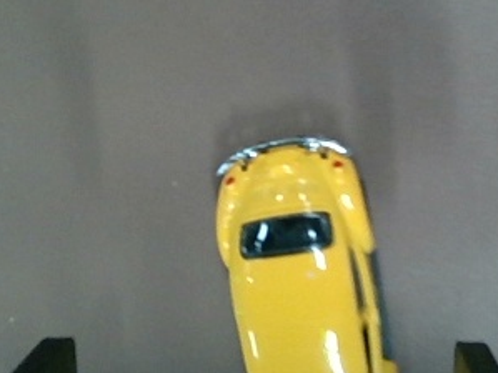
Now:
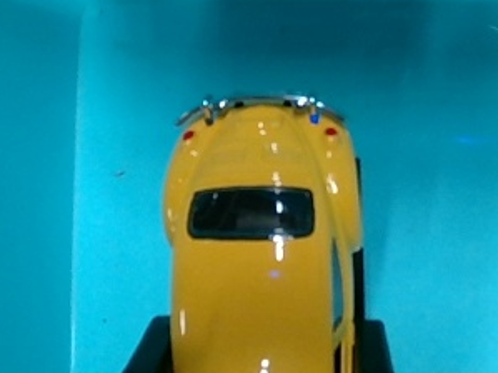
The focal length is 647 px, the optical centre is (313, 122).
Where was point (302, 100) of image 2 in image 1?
moved
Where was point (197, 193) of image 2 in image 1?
moved
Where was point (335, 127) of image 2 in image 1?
moved
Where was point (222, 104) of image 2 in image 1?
moved
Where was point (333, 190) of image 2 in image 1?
moved
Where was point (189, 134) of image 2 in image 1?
moved
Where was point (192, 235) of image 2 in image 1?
moved
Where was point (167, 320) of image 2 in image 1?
on the gripper
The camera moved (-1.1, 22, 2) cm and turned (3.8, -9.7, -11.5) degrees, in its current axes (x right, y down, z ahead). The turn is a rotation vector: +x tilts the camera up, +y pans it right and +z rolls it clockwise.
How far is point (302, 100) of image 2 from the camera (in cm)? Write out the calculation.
Match in image 1: it moved, so can't triangulate
Estimated depth ≈ 15.0 cm
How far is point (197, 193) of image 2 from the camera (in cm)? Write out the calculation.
Match in image 1: it moved, so can't triangulate
Estimated depth ≈ 13.8 cm
